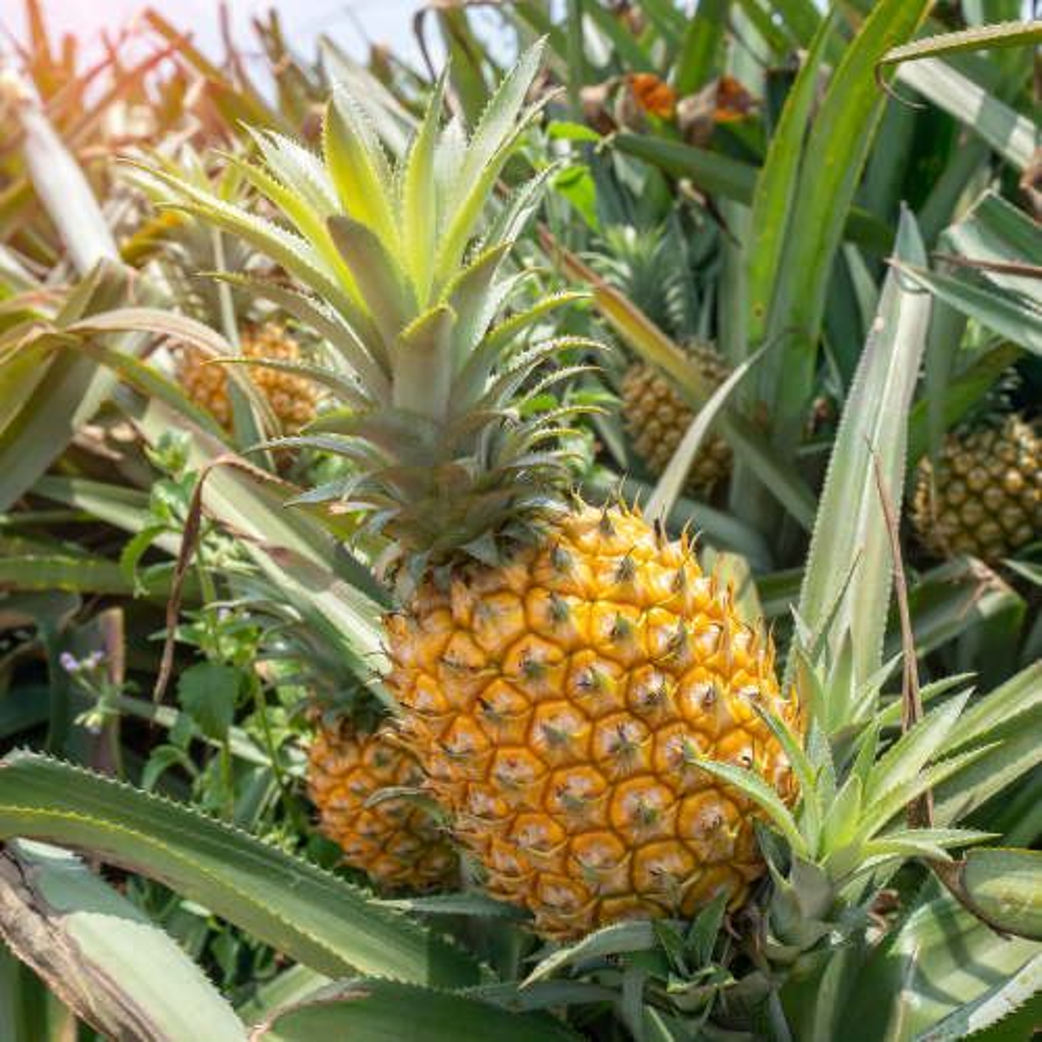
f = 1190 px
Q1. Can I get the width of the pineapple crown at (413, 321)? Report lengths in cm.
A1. Probably around 12.8 cm.

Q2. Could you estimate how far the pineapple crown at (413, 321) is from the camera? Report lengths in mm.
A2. 398 mm from the camera.

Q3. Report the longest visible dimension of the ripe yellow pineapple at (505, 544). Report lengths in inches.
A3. close to 12.2 in

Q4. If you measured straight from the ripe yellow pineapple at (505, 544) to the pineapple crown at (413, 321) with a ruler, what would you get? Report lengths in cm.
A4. They're about 8.8 cm apart.

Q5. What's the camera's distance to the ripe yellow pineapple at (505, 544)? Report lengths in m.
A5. 0.432 m from the camera.

